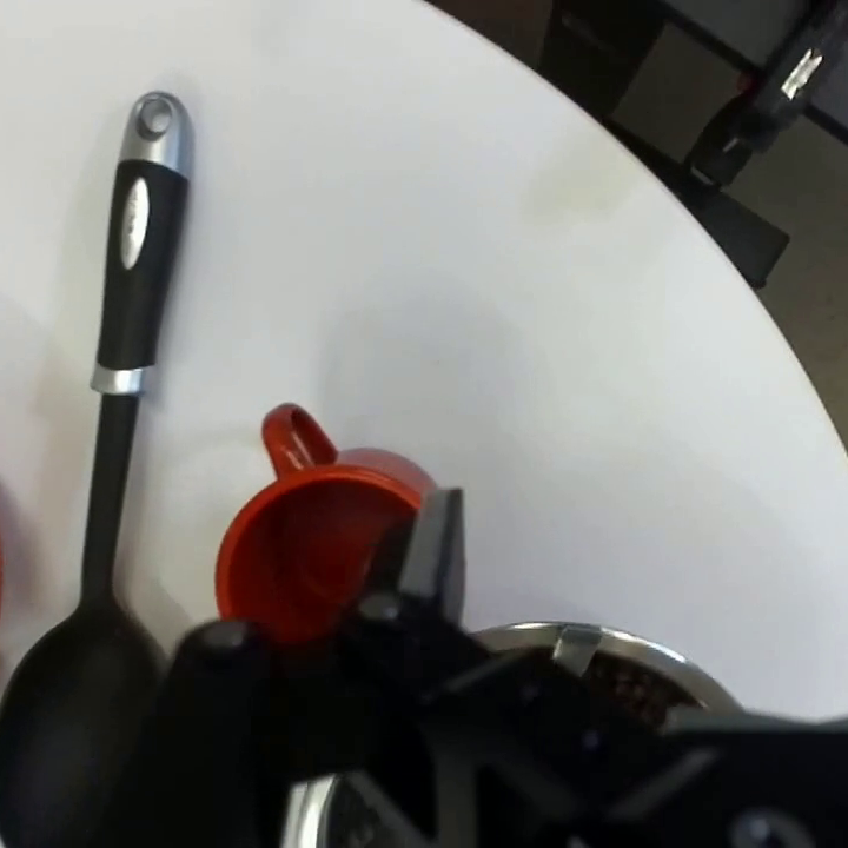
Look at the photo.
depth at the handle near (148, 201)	36.3 cm.
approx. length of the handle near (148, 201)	12.9 cm.
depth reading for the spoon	38.7 cm.
